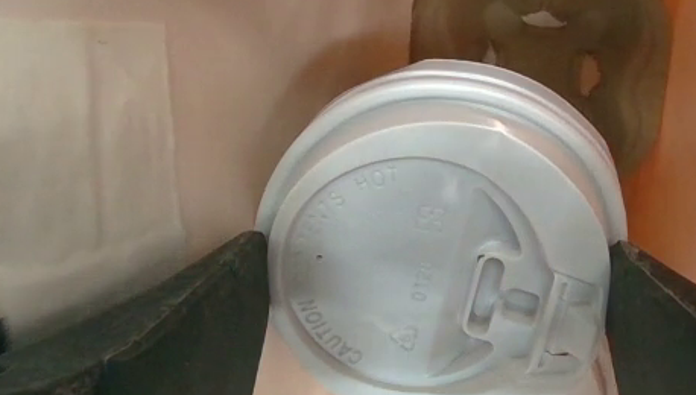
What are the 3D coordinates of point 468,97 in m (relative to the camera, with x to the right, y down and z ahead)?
(0.025, -0.021, 0.134)

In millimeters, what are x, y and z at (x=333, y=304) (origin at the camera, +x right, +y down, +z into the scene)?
(-2, 24, 148)

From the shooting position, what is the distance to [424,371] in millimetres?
150

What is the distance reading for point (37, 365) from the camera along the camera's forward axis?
0.276 ft

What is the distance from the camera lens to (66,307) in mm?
121

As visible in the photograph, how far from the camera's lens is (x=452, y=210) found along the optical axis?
13.4 centimetres

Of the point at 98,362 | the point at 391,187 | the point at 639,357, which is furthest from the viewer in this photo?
the point at 391,187

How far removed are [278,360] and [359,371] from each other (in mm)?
25

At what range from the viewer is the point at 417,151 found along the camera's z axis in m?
0.131

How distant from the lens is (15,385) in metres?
0.075

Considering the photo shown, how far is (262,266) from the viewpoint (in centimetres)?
14.6

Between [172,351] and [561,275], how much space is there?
7.7 cm

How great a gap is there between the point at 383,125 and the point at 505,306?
4.6 cm

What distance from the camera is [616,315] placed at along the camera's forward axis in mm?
130

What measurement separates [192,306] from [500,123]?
0.066m

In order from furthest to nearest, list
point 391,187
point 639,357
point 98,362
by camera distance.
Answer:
point 391,187
point 639,357
point 98,362

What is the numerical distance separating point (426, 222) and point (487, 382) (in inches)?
1.58

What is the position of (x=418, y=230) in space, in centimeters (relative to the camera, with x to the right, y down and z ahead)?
(1.5, 0.7, 13.7)

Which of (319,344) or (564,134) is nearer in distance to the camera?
(564,134)

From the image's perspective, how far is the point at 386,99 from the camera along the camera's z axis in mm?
137

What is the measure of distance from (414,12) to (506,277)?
10.3 centimetres

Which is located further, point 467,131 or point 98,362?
point 467,131
